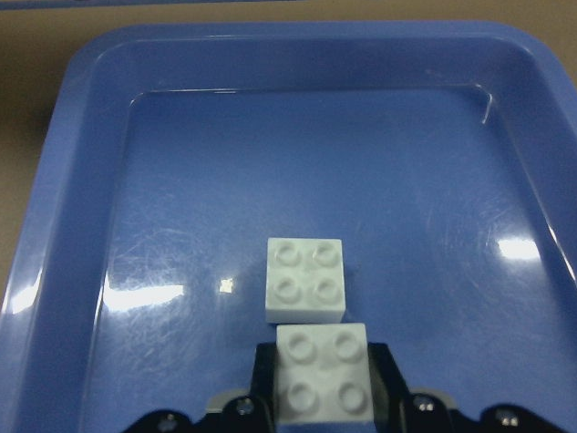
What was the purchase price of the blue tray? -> The photo cannot show that.
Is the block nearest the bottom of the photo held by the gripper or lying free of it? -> The block is held between the gripper's fingers.
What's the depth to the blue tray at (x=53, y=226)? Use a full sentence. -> Seen from the camera, the blue tray at (x=53, y=226) lies at a depth of 17 centimeters.
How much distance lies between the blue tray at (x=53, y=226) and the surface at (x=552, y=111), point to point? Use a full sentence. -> As the crow flies, the blue tray at (x=53, y=226) to the surface at (x=552, y=111) is 24 centimeters.
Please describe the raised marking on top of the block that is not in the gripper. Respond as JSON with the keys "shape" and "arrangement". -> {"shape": "round studs", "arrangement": "two by two grid"}
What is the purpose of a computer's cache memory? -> Cache memory stores frequently used data so that the processor can access it more quickly.
